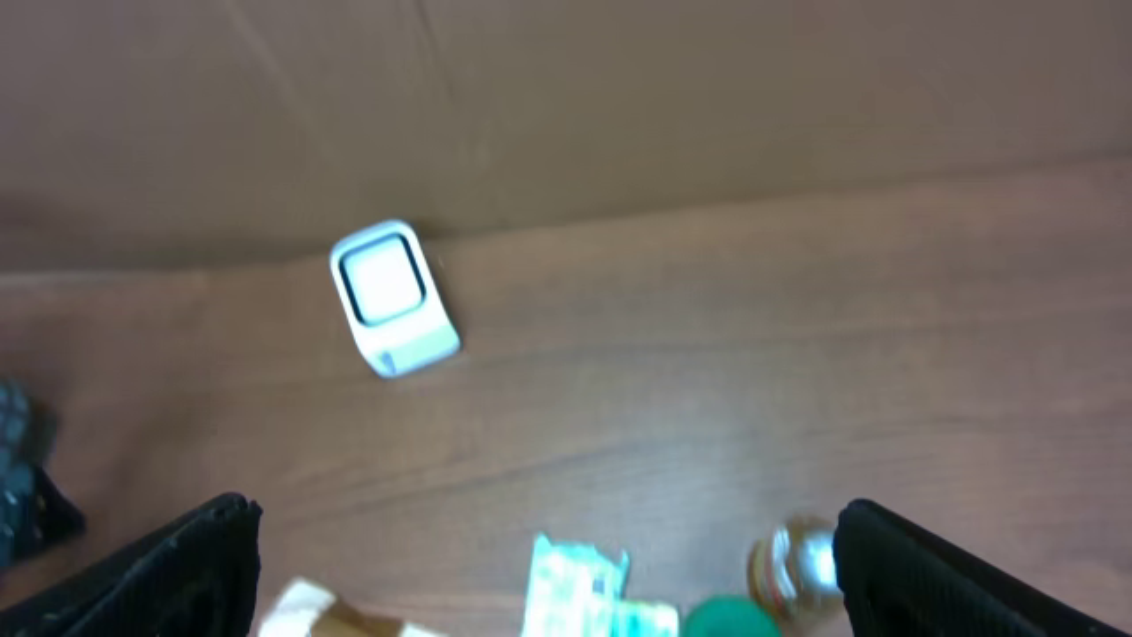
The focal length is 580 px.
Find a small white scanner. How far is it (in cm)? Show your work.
Position in the image: (407, 337)
Endpoints: (361, 230), (419, 367)
Span in pixels = √((419 - 361)² + (367 - 230)²) = 149 px
Real span ≈ 14.5 cm
Distance = focal length × real span / span in pixels = 580 × 14.5 / 149 = 56.4 cm
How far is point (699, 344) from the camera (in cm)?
54.7
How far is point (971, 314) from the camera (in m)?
0.515
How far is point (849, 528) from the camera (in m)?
0.090
